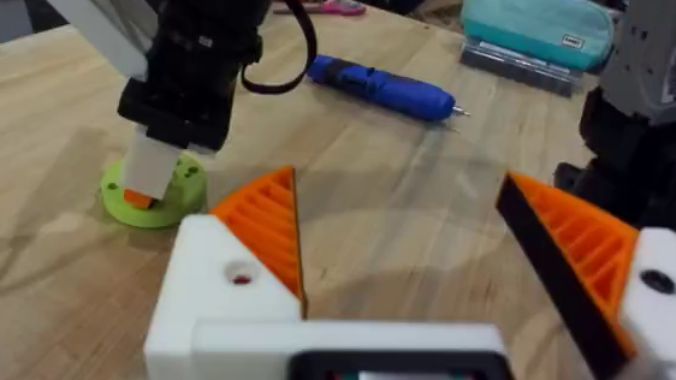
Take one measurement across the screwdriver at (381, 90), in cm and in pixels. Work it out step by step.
Actual size ≈ 4.5 cm
Opposite edges: (377, 105), (388, 72)
Apparent size = sqrt((388 - 377)^2 + (105 - 72)^2) = 35 px
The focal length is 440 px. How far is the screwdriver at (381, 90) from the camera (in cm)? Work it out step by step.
Depth = focal length * actual size / apparent size = 440 * 4.5 / 35 = 56.6 cm
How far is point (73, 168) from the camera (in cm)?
41.0
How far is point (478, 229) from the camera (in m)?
0.428
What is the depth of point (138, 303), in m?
0.311
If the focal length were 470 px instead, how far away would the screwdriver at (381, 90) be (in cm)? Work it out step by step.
Depth = focal length * actual size / apparent size = 470 * 4.5 / 35 = 60.4 cm
